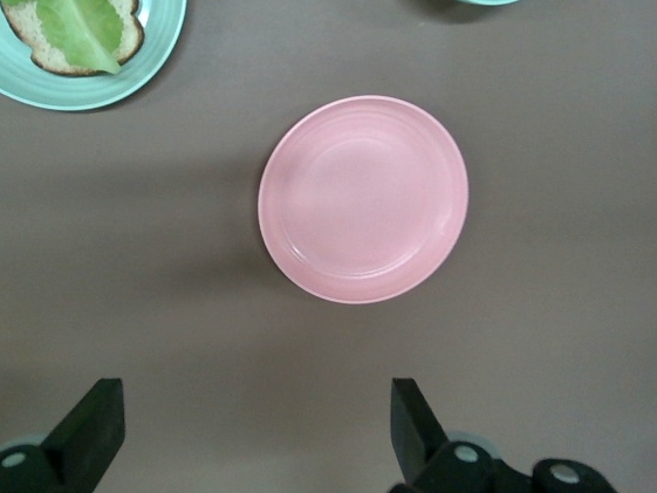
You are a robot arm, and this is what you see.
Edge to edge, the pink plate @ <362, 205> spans 19.6 centimetres.
